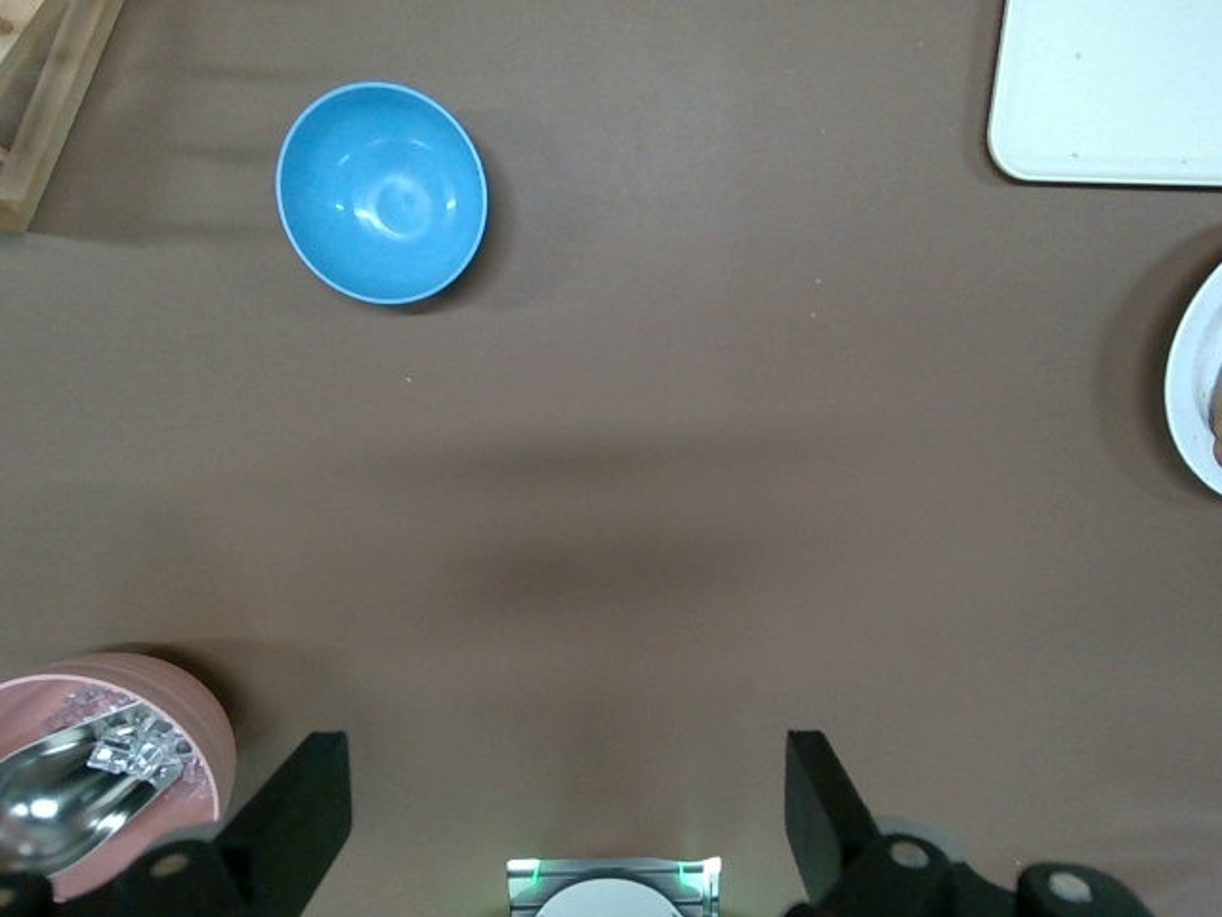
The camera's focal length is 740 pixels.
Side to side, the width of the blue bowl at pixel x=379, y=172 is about thirteen centimetres.
